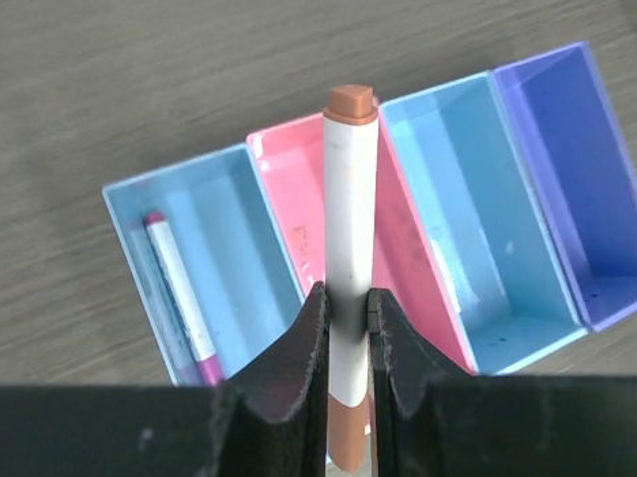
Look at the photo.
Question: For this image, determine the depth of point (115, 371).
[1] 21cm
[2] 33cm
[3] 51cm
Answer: 2

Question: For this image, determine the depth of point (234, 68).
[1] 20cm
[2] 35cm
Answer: 2

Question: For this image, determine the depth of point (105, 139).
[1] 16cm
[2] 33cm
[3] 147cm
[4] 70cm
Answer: 2

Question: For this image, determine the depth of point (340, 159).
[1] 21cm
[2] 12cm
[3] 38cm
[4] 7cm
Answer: 2

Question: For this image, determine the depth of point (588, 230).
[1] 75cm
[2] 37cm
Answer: 2

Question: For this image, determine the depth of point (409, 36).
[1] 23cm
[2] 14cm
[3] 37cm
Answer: 3

